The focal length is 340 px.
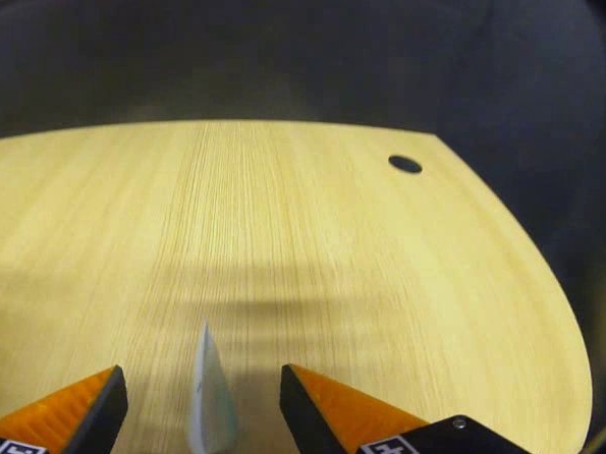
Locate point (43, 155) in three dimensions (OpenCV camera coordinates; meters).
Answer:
(-0.378, -0.133, 0.364)

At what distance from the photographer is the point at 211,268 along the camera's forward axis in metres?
0.26

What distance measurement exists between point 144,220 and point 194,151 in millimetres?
156

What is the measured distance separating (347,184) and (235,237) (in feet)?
0.53

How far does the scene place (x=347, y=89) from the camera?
1.543 ft

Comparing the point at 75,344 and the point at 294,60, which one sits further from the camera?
the point at 294,60

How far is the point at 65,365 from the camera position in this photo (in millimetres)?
160

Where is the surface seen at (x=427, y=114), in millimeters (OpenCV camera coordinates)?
(235, -217, 520)

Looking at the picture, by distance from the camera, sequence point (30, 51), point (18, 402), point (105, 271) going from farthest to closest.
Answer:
point (30, 51), point (105, 271), point (18, 402)

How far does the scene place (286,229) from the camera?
0.31m

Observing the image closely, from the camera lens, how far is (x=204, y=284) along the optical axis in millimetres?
243

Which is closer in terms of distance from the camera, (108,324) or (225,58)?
(108,324)

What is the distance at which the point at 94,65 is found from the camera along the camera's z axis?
13.94 inches

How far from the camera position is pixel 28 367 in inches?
5.78

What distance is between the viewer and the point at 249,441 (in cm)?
15.7

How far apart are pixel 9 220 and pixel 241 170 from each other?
0.29 meters

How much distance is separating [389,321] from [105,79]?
50.7 cm
